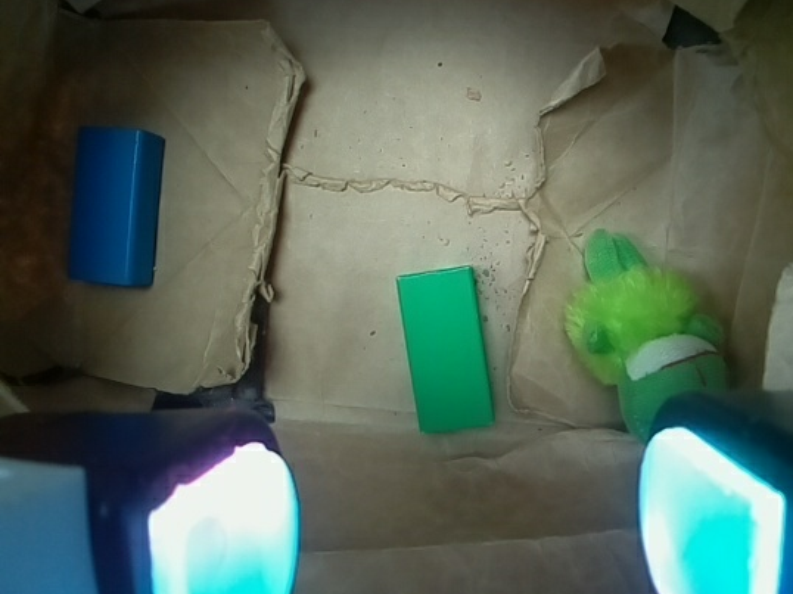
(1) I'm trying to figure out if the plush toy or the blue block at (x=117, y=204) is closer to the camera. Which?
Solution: the plush toy
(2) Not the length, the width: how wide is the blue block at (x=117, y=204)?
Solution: 0.035m
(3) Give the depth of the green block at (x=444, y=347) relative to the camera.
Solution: 0.192m
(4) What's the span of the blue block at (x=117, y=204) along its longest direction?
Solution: 0.065m
